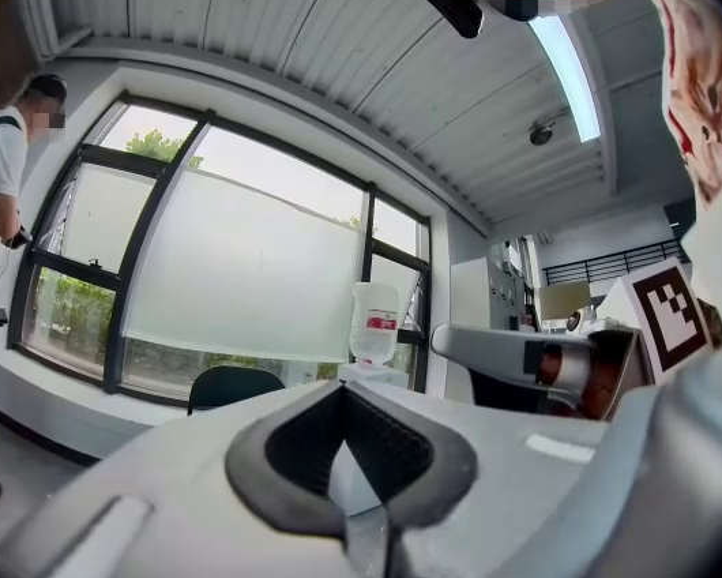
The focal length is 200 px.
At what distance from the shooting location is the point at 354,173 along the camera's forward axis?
182.5 centimetres

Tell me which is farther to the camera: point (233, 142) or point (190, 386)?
point (233, 142)

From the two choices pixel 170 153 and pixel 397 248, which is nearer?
pixel 170 153

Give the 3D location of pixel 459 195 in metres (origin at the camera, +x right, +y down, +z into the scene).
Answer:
(1.242, -1.139, 2.306)

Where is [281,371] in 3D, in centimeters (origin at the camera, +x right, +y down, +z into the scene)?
(-56.2, 60.0, 135.9)

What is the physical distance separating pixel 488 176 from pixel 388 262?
1.547 m

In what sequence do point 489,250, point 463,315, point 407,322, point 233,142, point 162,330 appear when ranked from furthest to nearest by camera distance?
point 489,250 → point 407,322 → point 463,315 → point 233,142 → point 162,330

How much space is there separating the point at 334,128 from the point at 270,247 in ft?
3.694

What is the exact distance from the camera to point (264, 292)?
131.6 centimetres

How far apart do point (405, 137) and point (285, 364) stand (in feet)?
7.291

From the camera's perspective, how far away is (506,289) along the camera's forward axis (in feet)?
6.394

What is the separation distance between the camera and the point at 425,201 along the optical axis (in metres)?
2.135

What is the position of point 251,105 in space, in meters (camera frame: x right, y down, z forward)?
(-0.793, -1.375, 1.078)

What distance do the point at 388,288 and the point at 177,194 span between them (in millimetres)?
1521

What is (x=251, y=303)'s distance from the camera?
1255 millimetres

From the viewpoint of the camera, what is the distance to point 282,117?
47.92 inches

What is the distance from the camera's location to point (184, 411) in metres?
0.842

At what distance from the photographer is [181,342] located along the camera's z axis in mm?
973

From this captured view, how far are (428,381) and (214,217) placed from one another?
2396 millimetres

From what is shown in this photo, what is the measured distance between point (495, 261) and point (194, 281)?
3.748 metres

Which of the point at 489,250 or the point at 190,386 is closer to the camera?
the point at 190,386

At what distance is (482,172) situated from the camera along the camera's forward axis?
1.930m

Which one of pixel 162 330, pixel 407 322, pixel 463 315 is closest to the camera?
pixel 162 330
